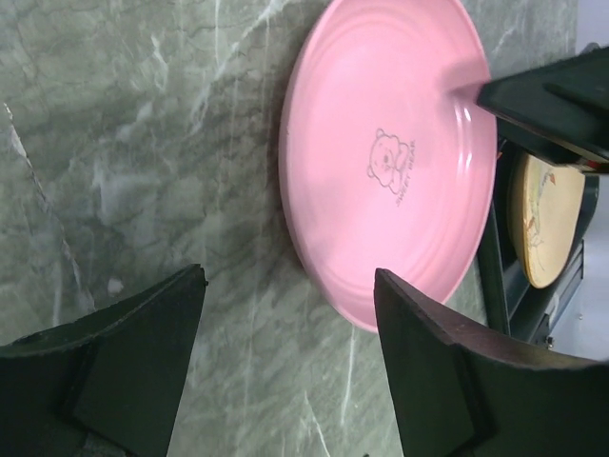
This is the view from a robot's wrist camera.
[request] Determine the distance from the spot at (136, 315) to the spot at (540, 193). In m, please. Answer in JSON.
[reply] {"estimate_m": 0.448}
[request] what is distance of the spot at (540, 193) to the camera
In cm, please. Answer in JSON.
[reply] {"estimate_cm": 41.2}
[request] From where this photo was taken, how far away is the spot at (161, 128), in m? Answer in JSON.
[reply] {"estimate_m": 0.142}
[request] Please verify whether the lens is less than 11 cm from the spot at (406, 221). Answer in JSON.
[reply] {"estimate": false}
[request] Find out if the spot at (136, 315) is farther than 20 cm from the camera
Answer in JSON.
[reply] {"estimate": false}
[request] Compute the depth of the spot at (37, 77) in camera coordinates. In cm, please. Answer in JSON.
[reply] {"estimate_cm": 11.5}
